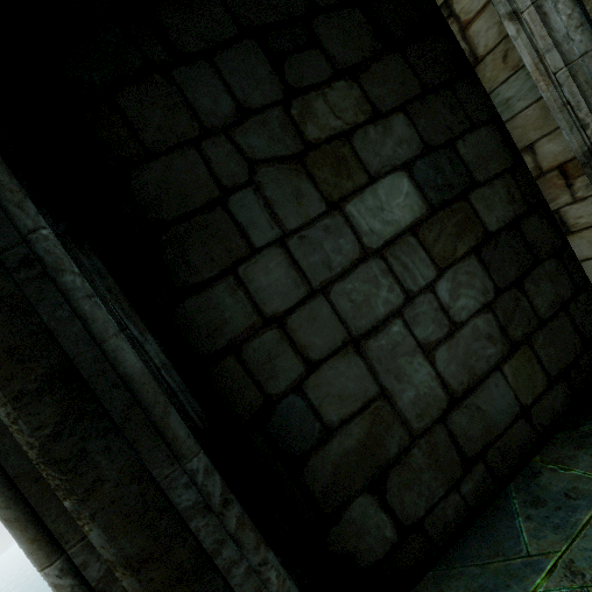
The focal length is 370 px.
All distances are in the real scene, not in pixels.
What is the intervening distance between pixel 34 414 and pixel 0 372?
153 mm

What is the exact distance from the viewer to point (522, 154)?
9.54 feet

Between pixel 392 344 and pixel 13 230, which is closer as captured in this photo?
pixel 13 230

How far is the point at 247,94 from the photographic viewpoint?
2.24 m

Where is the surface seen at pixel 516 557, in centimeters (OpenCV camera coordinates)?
(117, 139, 193)

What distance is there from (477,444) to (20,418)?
246 cm

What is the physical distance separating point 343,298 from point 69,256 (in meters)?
1.45

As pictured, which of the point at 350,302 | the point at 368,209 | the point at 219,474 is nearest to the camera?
the point at 219,474

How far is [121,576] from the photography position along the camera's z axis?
3.48 feet

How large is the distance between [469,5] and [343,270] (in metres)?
2.03

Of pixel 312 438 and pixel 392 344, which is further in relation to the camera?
pixel 392 344

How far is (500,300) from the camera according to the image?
2.62 meters

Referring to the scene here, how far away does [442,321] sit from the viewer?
244cm

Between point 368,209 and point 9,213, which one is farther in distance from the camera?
point 368,209

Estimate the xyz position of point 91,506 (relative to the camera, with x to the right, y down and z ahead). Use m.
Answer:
(-0.61, 0.63, 1.03)

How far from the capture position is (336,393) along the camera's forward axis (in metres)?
2.11

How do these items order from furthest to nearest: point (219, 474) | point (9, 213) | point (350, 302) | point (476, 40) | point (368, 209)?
point (476, 40) > point (368, 209) > point (350, 302) > point (219, 474) > point (9, 213)

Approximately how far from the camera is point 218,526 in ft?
4.09

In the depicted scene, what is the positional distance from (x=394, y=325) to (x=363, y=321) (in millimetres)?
219

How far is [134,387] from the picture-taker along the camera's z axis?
3.97ft

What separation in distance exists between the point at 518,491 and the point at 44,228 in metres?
2.88

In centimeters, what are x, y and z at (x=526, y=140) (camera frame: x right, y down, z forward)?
(164, -110, 284)

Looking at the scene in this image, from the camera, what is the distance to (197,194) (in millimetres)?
2043
